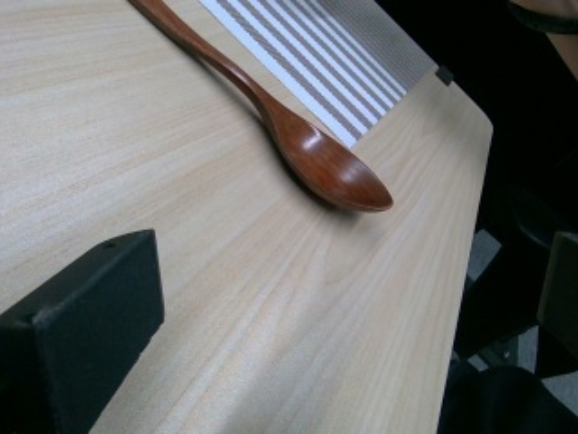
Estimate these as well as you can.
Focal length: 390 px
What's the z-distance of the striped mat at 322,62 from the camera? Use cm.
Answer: 27.3
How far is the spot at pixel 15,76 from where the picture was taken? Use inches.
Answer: 5.3
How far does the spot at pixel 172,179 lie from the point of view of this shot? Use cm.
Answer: 14.5
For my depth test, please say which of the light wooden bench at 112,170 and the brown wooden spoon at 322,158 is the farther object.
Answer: brown wooden spoon
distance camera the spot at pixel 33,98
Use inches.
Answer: 5.3
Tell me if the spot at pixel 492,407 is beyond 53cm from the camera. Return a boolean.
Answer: false
